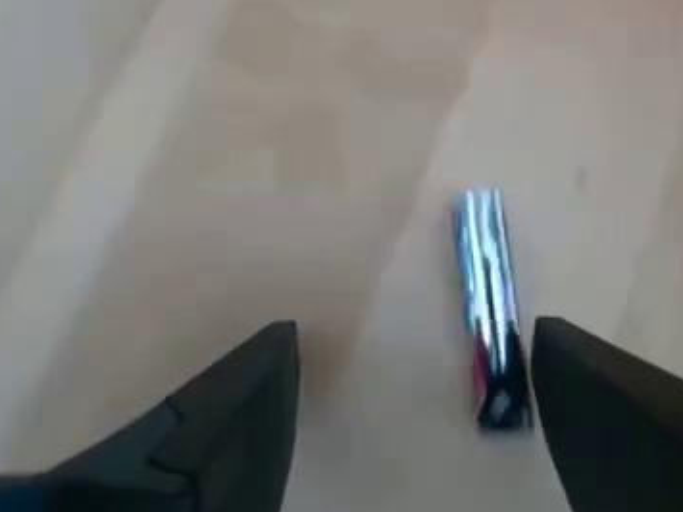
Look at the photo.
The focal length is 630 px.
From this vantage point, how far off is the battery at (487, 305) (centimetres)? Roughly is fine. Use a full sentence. The battery at (487, 305) sits 12 centimeters from the camera.
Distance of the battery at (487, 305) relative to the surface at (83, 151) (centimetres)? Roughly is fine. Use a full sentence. The surface at (83, 151) and the battery at (487, 305) are 8 centimeters apart.
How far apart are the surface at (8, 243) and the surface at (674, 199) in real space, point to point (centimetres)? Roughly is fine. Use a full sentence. distance from the surface at (8, 243) to the surface at (674, 199) is roughly 13 centimeters
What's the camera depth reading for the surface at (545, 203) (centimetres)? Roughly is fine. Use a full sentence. By my estimate, the surface at (545, 203) is 13 centimeters from the camera.
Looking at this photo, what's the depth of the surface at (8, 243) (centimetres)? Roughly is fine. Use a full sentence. The distance from the camera to the surface at (8, 243) comes out to 11 centimeters.
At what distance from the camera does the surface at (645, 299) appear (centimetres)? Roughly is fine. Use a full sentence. The image puts the surface at (645, 299) at a depth of 13 centimeters.
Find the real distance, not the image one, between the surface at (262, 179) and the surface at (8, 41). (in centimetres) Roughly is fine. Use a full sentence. The actual distance between the surface at (262, 179) and the surface at (8, 41) is close to 5 centimeters.
